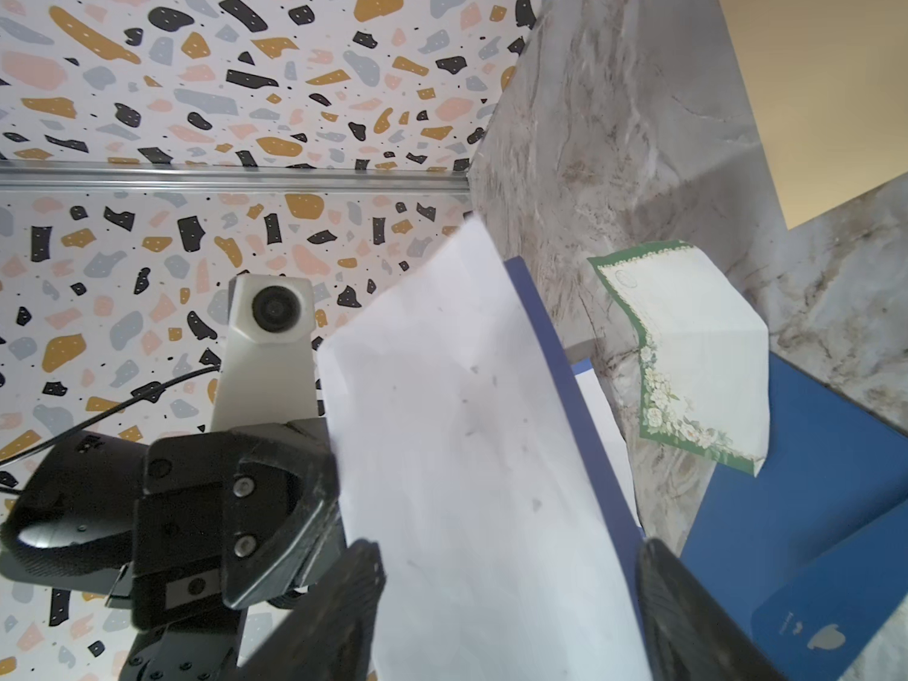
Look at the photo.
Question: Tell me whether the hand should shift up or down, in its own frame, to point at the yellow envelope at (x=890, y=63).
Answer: Up

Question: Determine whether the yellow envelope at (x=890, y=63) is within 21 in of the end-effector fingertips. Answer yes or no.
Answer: Yes

